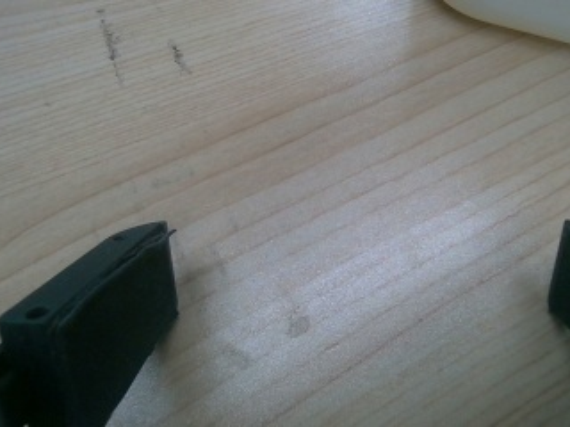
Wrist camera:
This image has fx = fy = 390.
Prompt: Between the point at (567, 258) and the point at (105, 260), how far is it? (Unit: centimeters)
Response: 8.8 centimeters.

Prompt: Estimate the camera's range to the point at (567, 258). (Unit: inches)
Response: 2.8 inches.

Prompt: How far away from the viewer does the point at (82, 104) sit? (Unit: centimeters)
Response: 13.3 centimeters.

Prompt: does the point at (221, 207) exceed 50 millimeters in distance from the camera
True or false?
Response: True.

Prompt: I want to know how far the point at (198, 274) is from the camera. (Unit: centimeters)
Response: 10.5 centimeters.

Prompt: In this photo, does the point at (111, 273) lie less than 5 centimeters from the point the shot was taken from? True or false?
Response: False.

